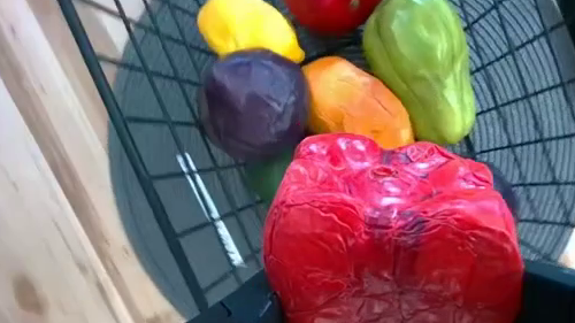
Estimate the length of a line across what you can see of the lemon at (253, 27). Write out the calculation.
Actual size ≈ 6.4 cm
Endpoints: (197, 23), (295, 31)
Size in the image = sqrt((295 - 197)^2 + (31 - 23)^2) = 98 px
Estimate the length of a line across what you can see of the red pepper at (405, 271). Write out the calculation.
Actual size ≈ 5.2 cm
Endpoints: (266, 271), (523, 271)
Size in the image = 523 - 266 = 257 px
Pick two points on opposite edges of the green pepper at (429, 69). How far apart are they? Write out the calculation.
Actual size ≈ 6.3 cm
Endpoints: (375, 75), (470, 65)
Size in the image = sqrt((470 - 375)^2 + (75 - 65)^2) = 96 px
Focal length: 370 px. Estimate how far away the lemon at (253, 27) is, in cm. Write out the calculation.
Depth = focal length * actual size / size in the image = 370 * 6.4 / 98 = 24.2 cm
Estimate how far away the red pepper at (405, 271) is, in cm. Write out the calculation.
Depth = focal length * actual size / size in the image = 370 * 5.2 / 257 = 7.5 cm
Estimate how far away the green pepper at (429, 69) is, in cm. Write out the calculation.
Depth = focal length * actual size / size in the image = 370 * 6.3 / 96 = 24.3 cm
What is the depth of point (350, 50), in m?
0.282
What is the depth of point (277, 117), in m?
0.210
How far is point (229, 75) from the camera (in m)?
0.200
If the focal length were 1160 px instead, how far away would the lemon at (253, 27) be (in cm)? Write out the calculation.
Depth = focal length * actual size / size in the image = 1160 * 6.4 / 98 = 75.8 cm
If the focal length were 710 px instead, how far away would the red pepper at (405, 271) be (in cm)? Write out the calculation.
Depth = focal length * actual size / size in the image = 710 * 5.2 / 257 = 14.4 cm
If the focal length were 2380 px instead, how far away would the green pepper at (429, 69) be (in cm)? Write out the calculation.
Depth = focal length * actual size / size in the image = 2380 * 6.3 / 96 = 156.2 cm
